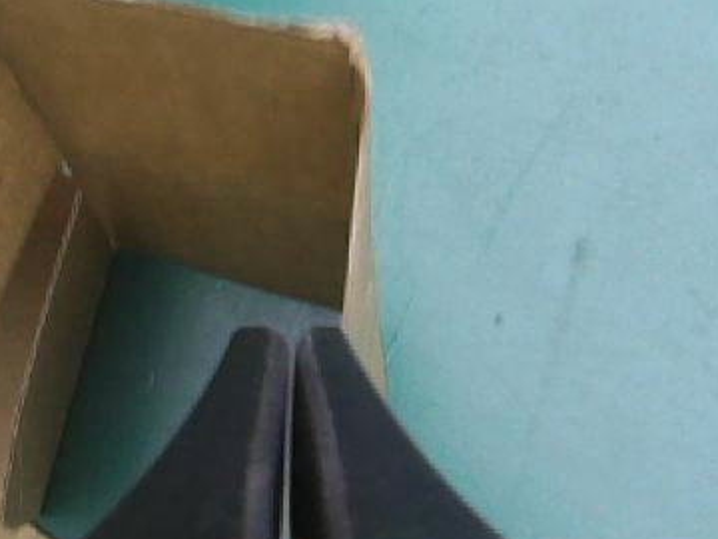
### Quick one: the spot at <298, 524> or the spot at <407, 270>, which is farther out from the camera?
The spot at <407, 270>.

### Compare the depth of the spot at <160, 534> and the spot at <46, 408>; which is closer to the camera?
The spot at <160, 534>.

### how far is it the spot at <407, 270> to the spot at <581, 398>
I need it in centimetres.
7.2 cm.

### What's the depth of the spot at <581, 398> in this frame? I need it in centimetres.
35.3 cm.

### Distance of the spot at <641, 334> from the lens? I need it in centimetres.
35.6 cm.

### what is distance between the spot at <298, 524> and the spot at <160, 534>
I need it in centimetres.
3.0 cm.

